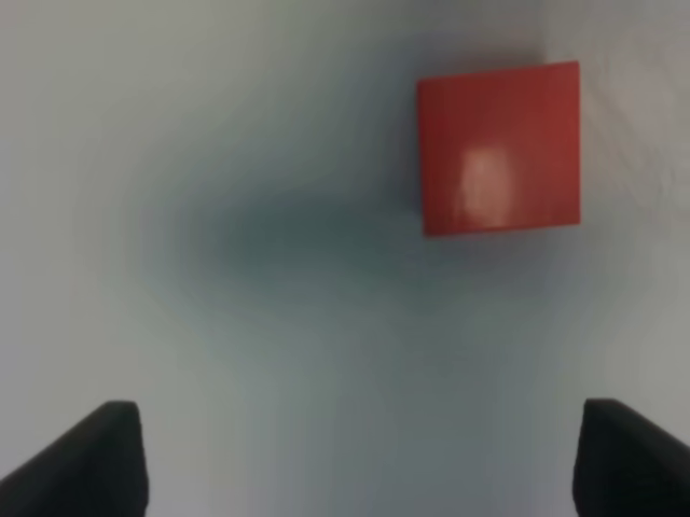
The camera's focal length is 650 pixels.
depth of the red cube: 0.17 m
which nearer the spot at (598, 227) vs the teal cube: No teal cube visible
